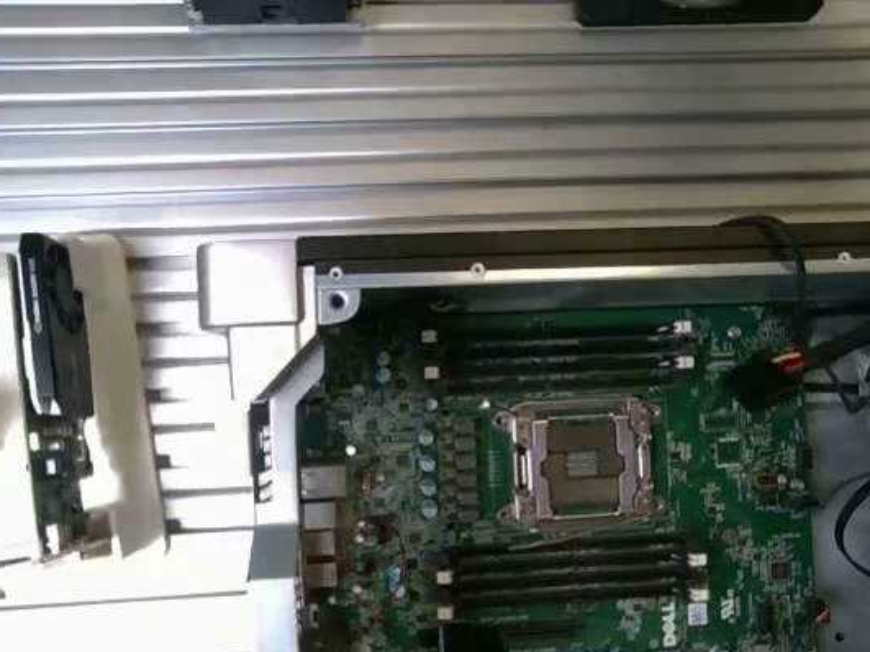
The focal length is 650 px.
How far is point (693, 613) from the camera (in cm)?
38.8
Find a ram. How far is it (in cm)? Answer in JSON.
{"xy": [58, 461], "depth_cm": 31.8}
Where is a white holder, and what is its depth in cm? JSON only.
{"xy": [131, 493], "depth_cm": 37.4}
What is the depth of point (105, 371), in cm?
37.5
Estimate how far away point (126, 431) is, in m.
0.379
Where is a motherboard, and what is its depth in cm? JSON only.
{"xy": [736, 493], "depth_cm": 39.1}
